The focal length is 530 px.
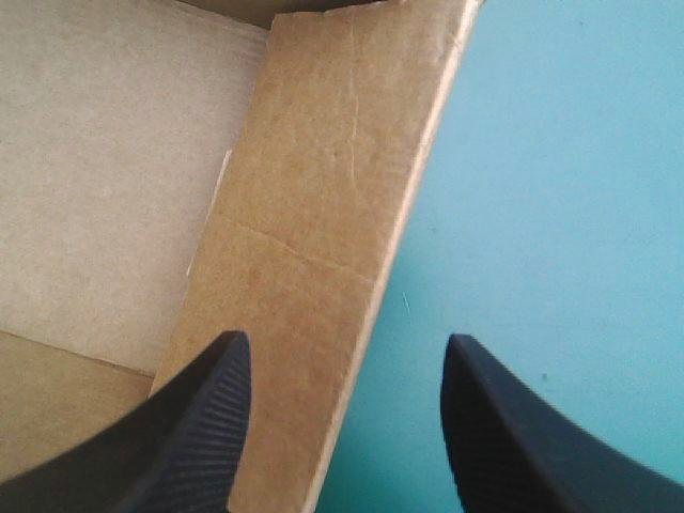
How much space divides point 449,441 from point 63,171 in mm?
224

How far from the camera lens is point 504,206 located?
0.251m

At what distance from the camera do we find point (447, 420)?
116mm

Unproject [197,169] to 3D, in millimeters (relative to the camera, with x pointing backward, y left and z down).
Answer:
(-256, 70, -30)

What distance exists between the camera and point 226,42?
0.830 feet

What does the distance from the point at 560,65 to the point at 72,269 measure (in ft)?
0.827

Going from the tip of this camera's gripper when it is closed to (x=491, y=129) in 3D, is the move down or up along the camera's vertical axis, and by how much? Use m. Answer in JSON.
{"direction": "up", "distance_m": 0.080}

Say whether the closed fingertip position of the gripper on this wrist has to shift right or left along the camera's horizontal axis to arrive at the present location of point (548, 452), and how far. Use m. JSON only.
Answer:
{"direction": "right", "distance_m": 0.028}

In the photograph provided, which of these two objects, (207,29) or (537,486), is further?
(207,29)

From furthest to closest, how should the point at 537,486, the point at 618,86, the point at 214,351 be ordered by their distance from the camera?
the point at 618,86 > the point at 214,351 > the point at 537,486

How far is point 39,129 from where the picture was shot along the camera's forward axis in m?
0.256

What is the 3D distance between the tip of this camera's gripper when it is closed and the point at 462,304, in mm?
142

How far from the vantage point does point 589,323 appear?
0.252 m

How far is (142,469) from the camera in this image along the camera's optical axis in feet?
0.222

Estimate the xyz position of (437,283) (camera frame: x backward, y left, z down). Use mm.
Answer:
(-253, -46, 25)

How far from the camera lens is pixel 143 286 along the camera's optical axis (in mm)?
259

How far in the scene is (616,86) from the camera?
0.249 meters

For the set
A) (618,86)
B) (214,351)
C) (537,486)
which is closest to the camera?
(537,486)

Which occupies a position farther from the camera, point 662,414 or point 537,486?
point 662,414

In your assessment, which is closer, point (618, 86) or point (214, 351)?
point (214, 351)

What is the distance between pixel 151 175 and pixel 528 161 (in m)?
0.181

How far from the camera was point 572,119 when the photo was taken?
249 mm

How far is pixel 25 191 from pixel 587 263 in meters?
0.271

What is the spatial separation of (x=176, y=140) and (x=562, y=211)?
0.614 feet

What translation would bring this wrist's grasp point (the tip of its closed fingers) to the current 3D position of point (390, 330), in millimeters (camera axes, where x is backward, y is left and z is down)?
(-131, -22, 15)

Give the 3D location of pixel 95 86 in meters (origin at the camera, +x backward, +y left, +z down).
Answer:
(-0.254, 0.117, -0.070)

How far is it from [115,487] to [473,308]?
8.27 inches
